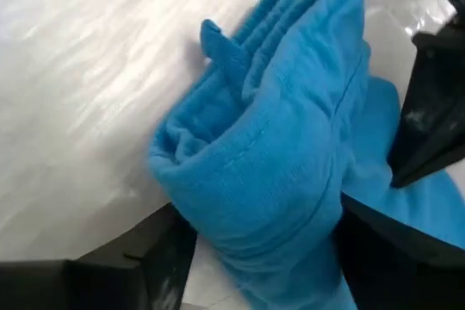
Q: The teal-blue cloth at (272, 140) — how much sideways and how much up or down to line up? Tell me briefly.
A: About 0.0 inches right and 1.3 inches up.
